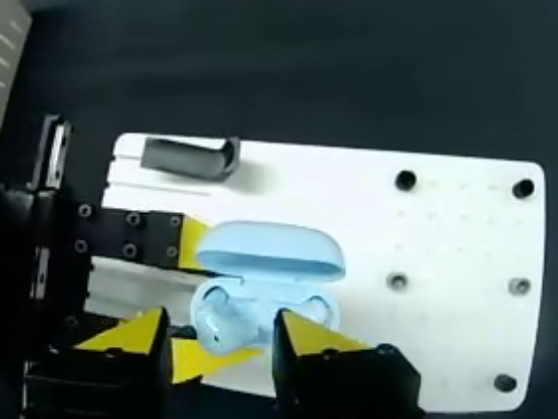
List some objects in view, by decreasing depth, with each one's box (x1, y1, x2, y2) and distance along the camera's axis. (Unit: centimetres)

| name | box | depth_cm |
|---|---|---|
| black plastic part | [141, 137, 240, 183] | 25.9 |
| white mounting board | [87, 133, 546, 413] | 21.9 |

